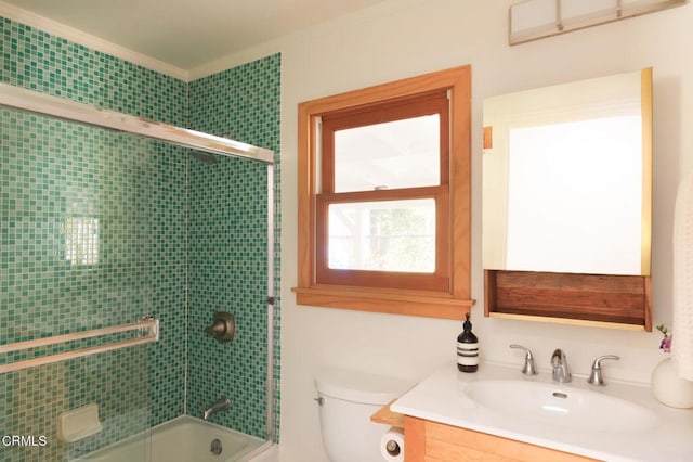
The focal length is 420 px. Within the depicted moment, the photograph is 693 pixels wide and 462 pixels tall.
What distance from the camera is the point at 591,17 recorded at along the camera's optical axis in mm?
1424

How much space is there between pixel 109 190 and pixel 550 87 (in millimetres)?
1653

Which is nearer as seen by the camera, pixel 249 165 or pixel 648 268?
pixel 648 268

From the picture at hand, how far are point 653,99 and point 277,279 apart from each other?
5.65 ft

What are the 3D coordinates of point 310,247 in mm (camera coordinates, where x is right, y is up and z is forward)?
(-179, -83, 2080)

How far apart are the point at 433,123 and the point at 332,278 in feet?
2.80

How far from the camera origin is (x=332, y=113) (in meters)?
2.06

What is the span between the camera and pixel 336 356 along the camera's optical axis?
1968mm

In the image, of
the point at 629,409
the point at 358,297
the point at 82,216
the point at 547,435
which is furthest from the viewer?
the point at 358,297

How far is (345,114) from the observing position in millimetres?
2037

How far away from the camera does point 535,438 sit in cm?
101

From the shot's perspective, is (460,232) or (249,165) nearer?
(460,232)

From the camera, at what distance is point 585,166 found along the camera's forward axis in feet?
4.33

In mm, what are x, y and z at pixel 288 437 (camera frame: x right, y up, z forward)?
(-292, -1038, 2125)

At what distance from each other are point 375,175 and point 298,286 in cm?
67

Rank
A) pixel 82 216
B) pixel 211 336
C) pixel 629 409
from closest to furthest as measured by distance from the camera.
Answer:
pixel 629 409 < pixel 82 216 < pixel 211 336

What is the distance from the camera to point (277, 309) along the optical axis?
7.21 feet

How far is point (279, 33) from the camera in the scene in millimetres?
2162

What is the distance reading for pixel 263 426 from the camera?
7.16 ft

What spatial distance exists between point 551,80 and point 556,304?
79 centimetres

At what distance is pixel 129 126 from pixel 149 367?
114cm

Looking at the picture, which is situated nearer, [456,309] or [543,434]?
[543,434]

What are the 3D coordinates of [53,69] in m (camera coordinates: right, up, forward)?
(-1.40, 0.77, 2.02)
